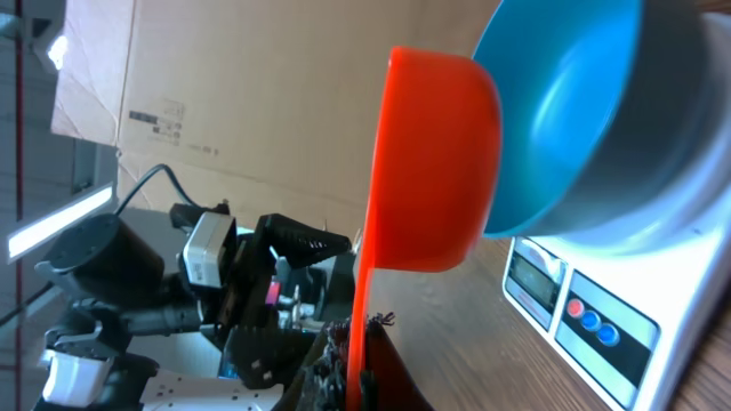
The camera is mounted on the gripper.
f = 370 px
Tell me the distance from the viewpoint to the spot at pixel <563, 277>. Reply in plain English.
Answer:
The distance from the camera to the spot at pixel <563, 277> is 26 cm.
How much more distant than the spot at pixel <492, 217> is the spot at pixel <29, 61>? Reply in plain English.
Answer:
Relative to the camera, the spot at pixel <29, 61> is deeper than the spot at pixel <492, 217> by 224 cm.
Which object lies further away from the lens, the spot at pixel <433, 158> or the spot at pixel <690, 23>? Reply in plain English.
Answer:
Ranking the spot at pixel <433, 158> and the spot at pixel <690, 23> by depth, the farther comes out as the spot at pixel <690, 23>.
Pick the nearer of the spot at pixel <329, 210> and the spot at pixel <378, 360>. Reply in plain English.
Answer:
Of the spot at pixel <329, 210> and the spot at pixel <378, 360>, the lower depth value goes to the spot at pixel <378, 360>.
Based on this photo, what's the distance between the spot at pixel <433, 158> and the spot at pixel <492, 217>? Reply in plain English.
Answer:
In the real scene, the spot at pixel <433, 158> and the spot at pixel <492, 217> are separated by 17 cm, point to point.
